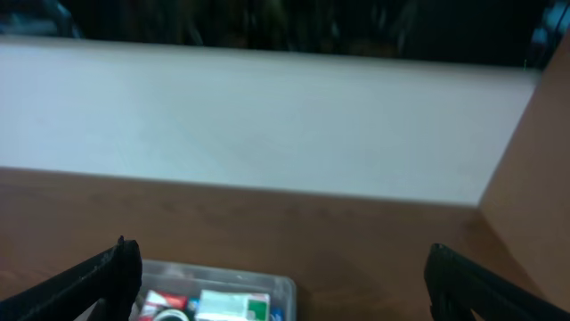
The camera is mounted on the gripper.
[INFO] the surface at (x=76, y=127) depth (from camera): 0.798 m
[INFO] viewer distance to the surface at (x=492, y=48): 0.638 m
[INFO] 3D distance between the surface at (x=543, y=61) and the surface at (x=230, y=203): 0.826 m
